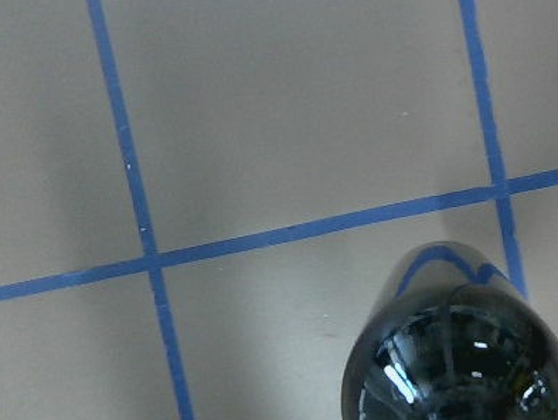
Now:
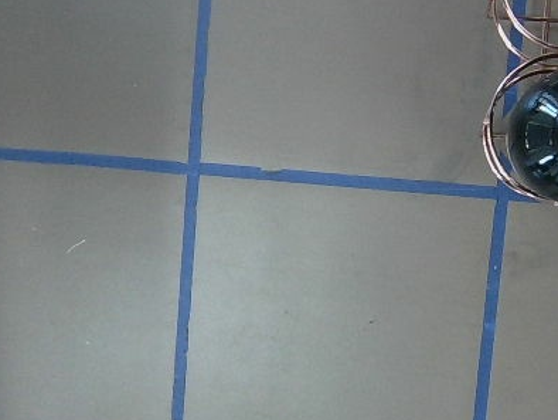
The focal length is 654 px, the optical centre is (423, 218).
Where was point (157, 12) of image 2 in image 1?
[408, 15]
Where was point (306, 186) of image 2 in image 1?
out of view
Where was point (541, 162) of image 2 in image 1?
out of view
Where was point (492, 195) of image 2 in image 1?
out of view
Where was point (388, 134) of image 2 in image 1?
out of view
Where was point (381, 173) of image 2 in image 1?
out of view
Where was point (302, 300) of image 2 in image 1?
out of view
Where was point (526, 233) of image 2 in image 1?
out of view
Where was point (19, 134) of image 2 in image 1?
[277, 209]
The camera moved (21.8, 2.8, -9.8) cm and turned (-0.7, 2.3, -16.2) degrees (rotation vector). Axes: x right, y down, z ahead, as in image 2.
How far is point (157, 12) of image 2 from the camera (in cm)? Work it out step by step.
Match in image 1: (408, 15)
Lens distortion: small
Corrected for the turn = (408, 15) rotated by (0.7, -2.3, 16.2) degrees = (441, 7)
Disparity in x = 441 - 157 = 284 px
Pixels from centre = 441 - 423 = 18 px
Depth = (focal length * move right - pixels from centre * move ahead) / disparity = (654 * 21.8 - 18 * (-9.8)) / 284 = (14257.2 - (-176.4)) / 284 = 14433.6 / 284 = 50.8 cm
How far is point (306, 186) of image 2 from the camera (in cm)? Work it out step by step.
Match in image 1: out of view, so can't triangulate
Estimated depth ≈ 51.4 cm
